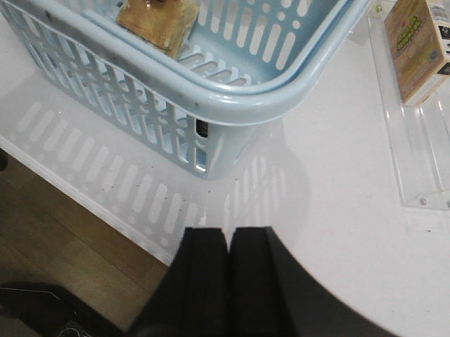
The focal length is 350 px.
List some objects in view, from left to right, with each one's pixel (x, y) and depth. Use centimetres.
1. brown wrapped snack: [165, 24], 38.9 cm
2. light blue plastic basket: [243, 64], 44.5 cm
3. small cardboard box: [418, 31], 43.2 cm
4. clear plastic tray: [419, 136], 43.8 cm

